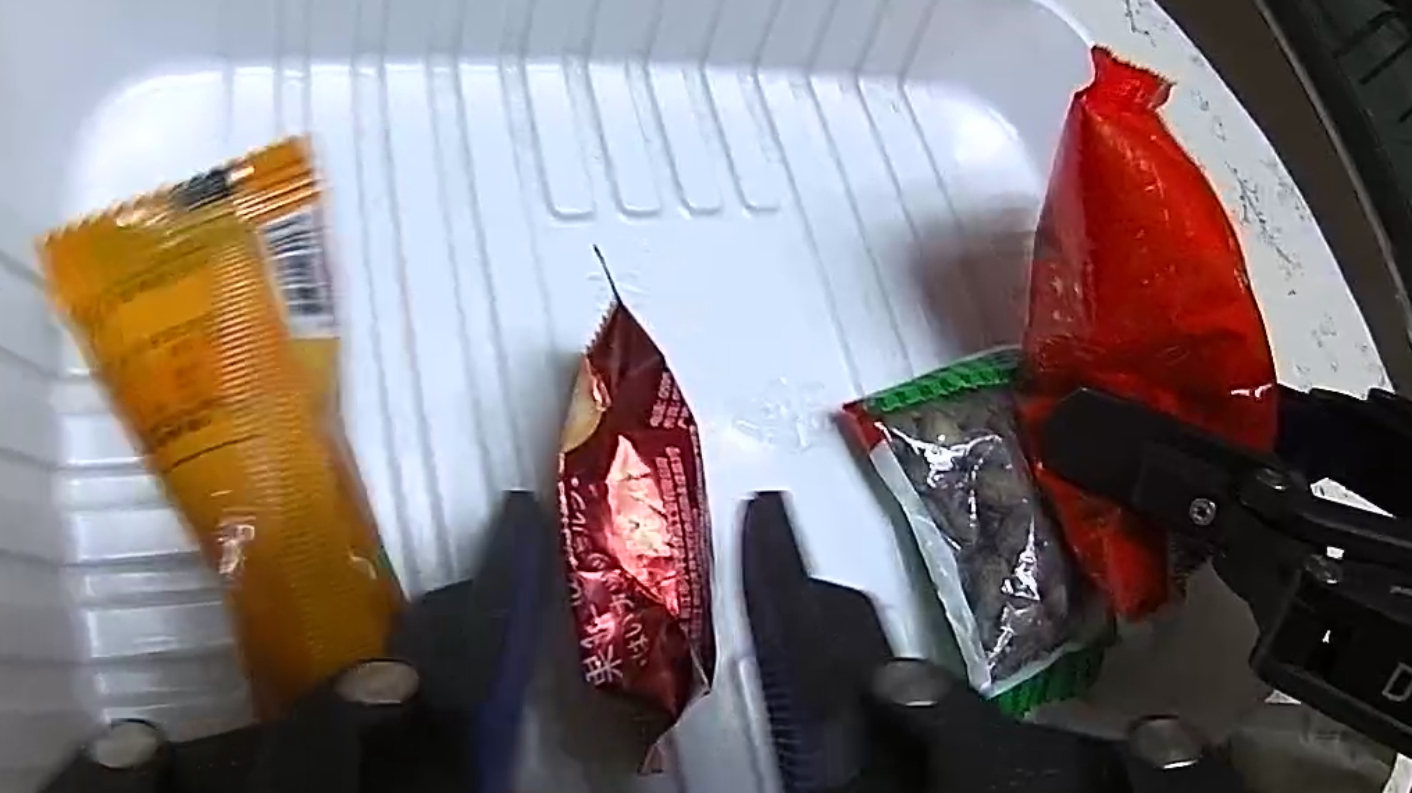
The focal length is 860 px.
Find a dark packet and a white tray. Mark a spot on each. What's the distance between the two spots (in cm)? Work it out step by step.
Dark packet: pixel (633, 481), depth ≈ 12.0 cm
White tray: pixel (802, 149), depth ≈ 20.0 cm
Offset in the image plane ≈ 7.4 cm
Depth offset = 20.0 − 12.0 = 8.0 cm
Total distance = √(offset in the image plane² + depth offset²) = √(7.4² + 8.0²) = 10.9 cm
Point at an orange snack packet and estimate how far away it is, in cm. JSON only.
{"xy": [192, 293], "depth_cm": 9.4}
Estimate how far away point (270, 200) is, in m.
0.105
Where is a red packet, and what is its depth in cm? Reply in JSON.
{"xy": [1141, 299], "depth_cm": 15.1}
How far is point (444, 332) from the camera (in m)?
0.151
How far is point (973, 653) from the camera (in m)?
0.149
